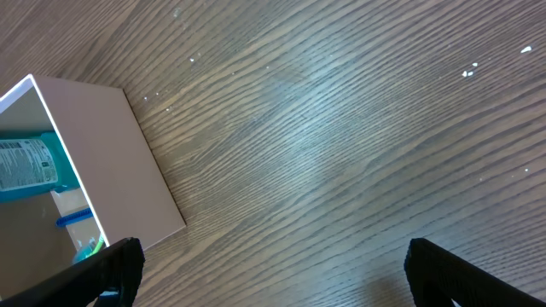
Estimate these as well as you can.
distance left right from fingers to the blue mouthwash bottle?

left: 26.0 centimetres

